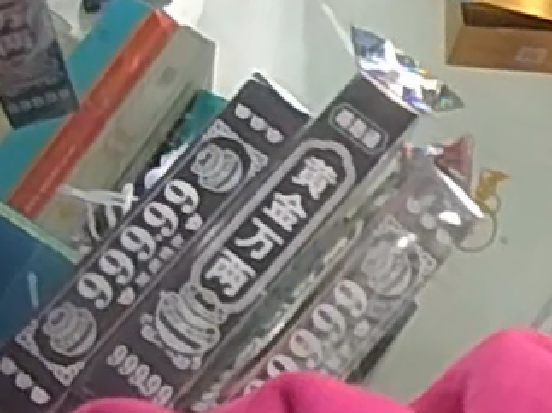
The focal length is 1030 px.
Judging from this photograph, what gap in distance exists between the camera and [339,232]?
535mm

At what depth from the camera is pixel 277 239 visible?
0.528 meters

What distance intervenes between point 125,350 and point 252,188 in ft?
0.348

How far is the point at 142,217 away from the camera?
52.9 cm

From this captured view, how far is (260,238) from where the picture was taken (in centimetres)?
52.6

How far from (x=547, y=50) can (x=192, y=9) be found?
365 mm

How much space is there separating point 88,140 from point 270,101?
0.223m

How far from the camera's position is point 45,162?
0.727 m

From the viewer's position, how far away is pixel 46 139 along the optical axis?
0.736m

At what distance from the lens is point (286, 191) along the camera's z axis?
0.536 m

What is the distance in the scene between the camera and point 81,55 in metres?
0.748

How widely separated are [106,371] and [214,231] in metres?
0.089

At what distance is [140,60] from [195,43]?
0.043m

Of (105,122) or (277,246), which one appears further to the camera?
(105,122)

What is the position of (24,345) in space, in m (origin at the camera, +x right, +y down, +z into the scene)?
(-0.123, 0.069, 0.503)

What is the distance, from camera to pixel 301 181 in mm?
539

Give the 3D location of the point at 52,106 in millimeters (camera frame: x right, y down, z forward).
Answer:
(-127, -57, 576)

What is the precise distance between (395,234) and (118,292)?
142mm

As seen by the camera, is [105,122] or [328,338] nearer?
[328,338]

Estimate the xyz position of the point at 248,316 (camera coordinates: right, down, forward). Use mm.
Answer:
(-14, 55, 518)
